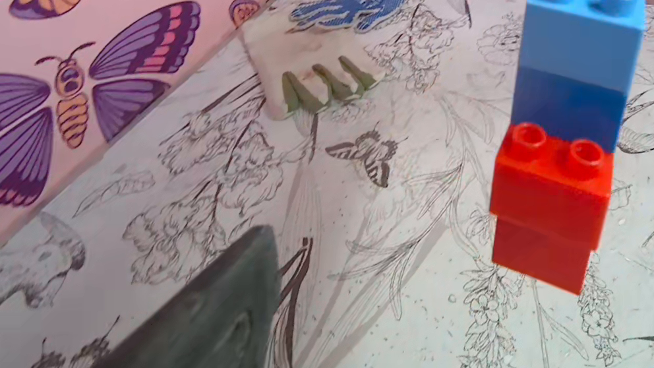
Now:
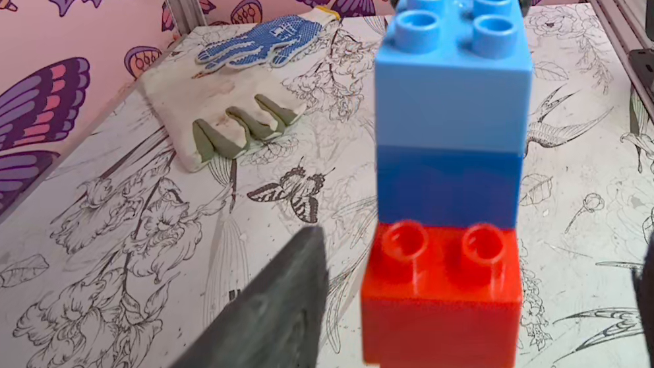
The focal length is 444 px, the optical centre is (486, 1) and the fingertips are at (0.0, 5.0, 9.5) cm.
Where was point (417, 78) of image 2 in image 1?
[557, 21]
